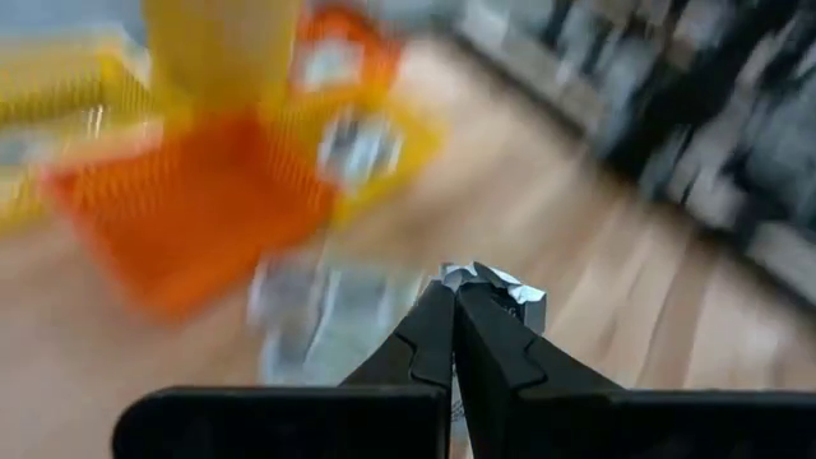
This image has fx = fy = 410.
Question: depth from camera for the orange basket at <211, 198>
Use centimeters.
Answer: Along the camera's viewing axis, the orange basket at <211, 198> is 33.3 centimeters out.

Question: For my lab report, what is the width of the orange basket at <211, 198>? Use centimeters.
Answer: The real width of the orange basket at <211, 198> is roughly 14.7 centimeters.

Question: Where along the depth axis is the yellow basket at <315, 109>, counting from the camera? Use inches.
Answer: The camera sees the yellow basket at <315, 109> at a depth of 15.2 inches.

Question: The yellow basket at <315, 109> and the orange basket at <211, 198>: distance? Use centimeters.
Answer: Straight-line distance, the yellow basket at <315, 109> to the orange basket at <211, 198>: 12.6 centimeters.

